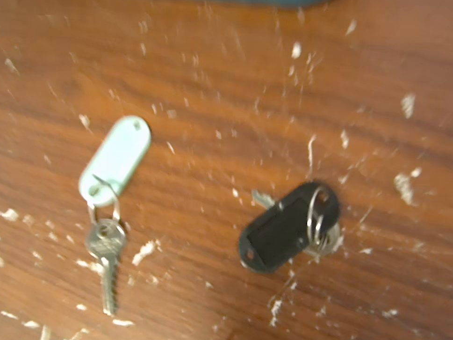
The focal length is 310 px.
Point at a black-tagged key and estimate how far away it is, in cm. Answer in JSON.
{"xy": [276, 235], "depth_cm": 14.1}
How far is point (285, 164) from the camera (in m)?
0.15
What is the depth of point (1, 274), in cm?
17.6
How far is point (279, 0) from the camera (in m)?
0.17
